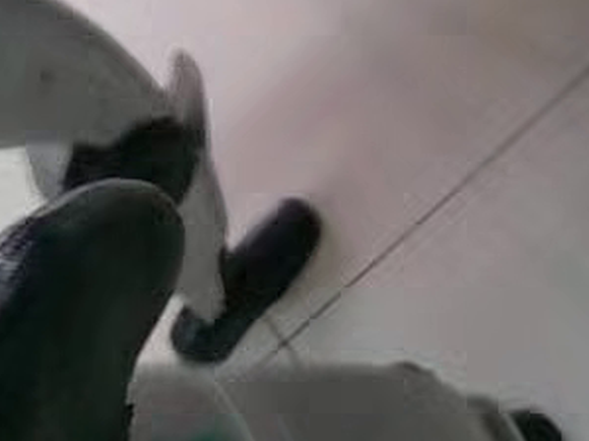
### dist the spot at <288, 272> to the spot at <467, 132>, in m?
0.229 m

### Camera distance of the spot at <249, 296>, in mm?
I'd estimate 771 mm.

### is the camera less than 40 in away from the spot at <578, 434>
Yes

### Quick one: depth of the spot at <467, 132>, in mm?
About 799 mm.

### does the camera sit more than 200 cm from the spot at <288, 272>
No

